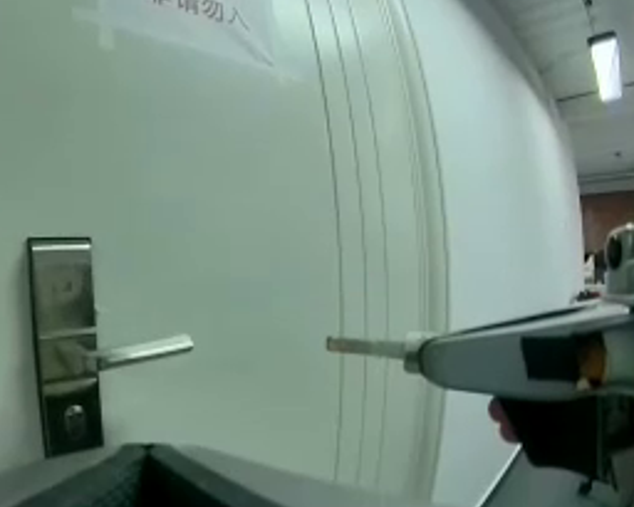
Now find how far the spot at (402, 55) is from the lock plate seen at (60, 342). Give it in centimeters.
96.2
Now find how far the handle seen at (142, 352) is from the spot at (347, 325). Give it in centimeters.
41.4
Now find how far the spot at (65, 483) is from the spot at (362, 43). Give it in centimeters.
90.9
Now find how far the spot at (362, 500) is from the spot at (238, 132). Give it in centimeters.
49.9
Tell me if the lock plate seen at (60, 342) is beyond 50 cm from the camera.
no
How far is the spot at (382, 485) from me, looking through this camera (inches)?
30.4
